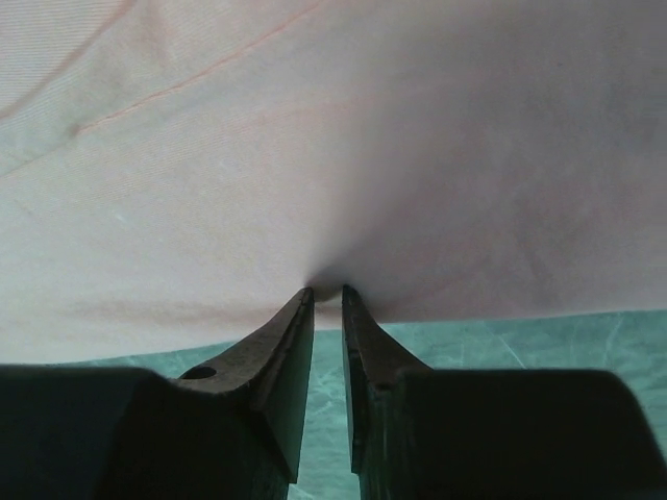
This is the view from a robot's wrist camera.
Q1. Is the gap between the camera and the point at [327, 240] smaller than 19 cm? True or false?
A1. True

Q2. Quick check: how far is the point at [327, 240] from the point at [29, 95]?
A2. 9.6 cm

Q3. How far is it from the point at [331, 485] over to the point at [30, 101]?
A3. 29.0 cm

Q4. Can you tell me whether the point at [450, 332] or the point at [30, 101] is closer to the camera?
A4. The point at [30, 101]

